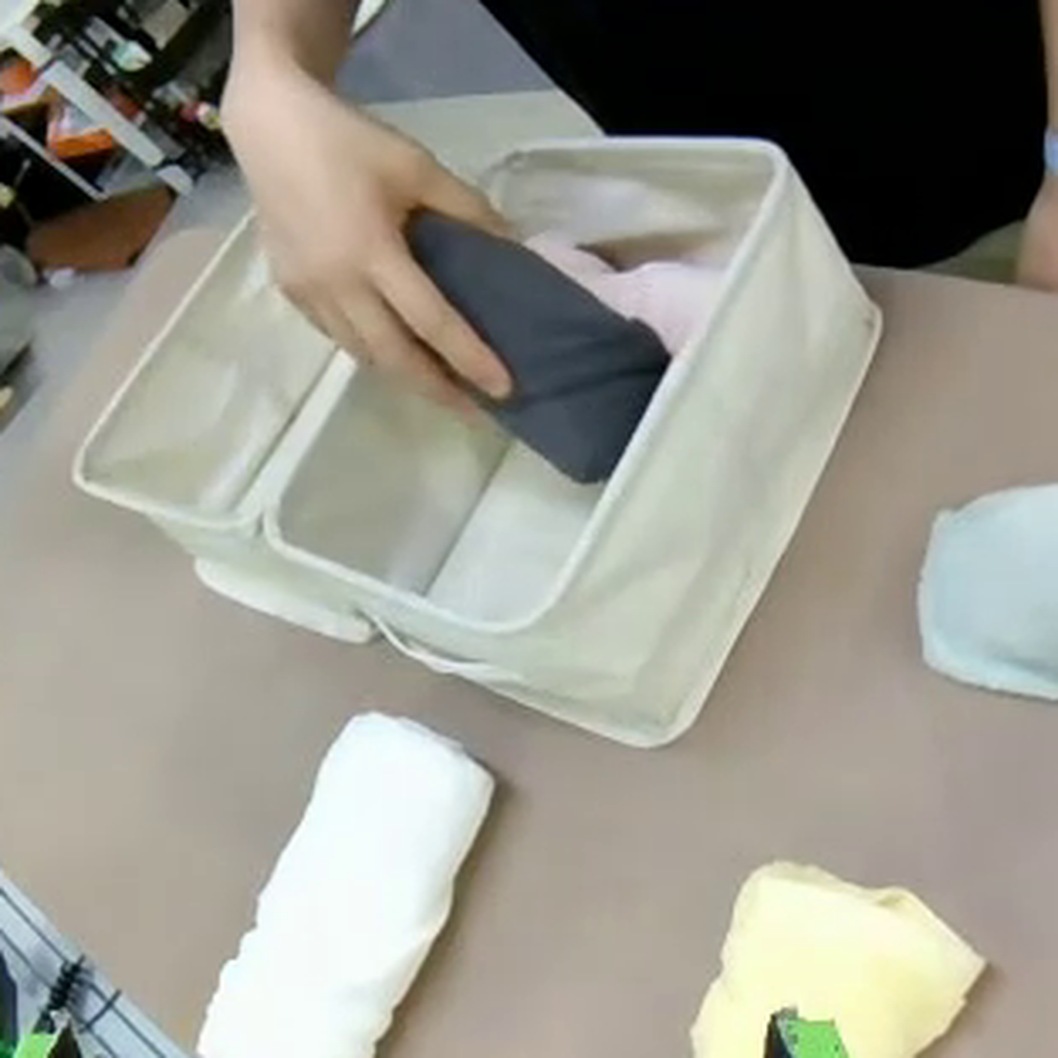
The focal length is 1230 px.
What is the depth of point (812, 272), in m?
0.567
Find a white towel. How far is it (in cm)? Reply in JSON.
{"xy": [356, 900], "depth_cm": 60.9}
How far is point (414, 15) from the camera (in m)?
2.978
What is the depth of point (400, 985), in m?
0.613
